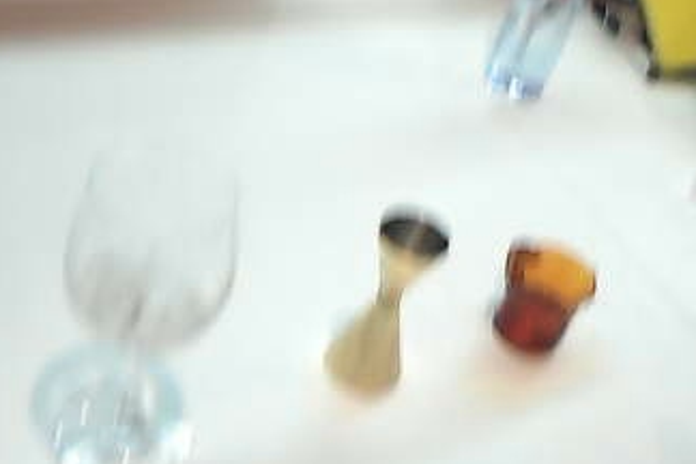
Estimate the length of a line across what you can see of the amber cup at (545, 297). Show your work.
Physical size: about 7.6 cm
Endpoints: (532, 354), (557, 247)
Size in pixels = sqrt((557 - 532)^2 + (354 - 247)^2) = 110 px
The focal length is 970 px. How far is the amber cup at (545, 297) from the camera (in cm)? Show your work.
Distance from the camera = focal length * physical size / size in pixels = 970 * 7.6 / 110 = 67.0 cm
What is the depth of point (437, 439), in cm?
60.7
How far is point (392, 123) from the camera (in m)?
0.851
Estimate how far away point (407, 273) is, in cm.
56.2
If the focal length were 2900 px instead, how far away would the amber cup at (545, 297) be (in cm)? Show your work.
Distance from the camera = focal length * physical size / size in pixels = 2900 * 7.6 / 110 = 200.4 cm
